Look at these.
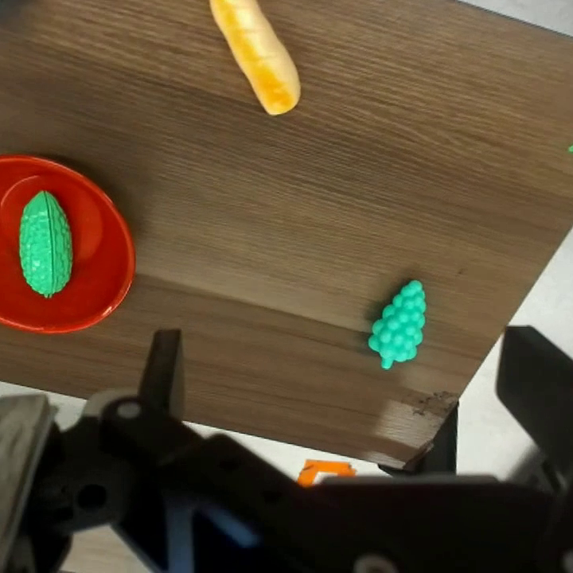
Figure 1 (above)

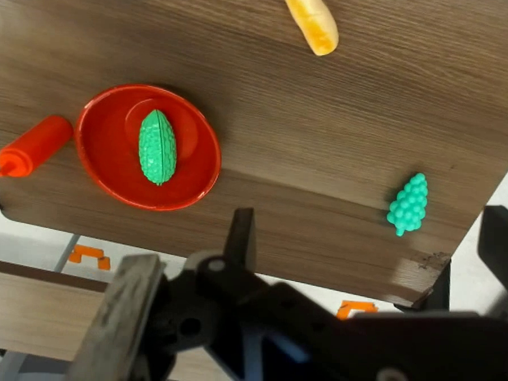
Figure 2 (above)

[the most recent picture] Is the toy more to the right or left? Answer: right
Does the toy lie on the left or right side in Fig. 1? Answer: right
